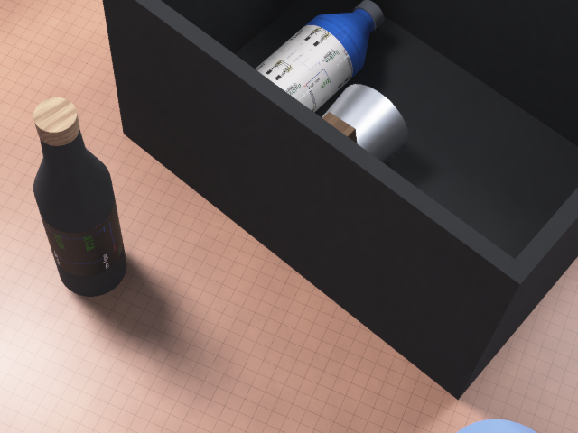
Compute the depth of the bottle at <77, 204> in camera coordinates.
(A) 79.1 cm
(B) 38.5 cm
A
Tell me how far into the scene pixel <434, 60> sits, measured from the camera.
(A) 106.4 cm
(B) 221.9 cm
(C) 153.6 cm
A
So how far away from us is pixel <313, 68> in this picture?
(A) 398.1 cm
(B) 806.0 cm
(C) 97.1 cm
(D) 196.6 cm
C
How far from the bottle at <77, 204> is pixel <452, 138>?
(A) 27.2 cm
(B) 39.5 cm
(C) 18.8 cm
B
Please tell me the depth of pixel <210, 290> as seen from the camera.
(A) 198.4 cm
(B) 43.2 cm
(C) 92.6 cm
C
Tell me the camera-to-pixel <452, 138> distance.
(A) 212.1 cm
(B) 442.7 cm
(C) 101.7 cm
C
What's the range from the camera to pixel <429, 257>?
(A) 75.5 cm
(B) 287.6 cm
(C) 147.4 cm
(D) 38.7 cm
A
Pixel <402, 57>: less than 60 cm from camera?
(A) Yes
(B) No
B
